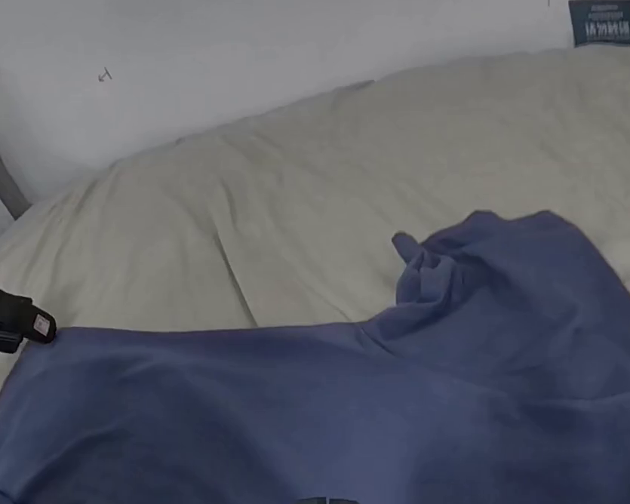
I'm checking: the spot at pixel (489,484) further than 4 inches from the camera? yes
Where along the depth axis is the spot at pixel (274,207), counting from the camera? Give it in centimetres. The depth is 50.3 centimetres.
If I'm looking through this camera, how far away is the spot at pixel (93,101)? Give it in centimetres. Looks like 114.4 centimetres.
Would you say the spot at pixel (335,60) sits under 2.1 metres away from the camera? yes
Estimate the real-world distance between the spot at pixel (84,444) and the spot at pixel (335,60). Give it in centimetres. The distance is about 94.9 centimetres.
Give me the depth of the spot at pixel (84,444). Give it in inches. The depth is 11.3 inches.
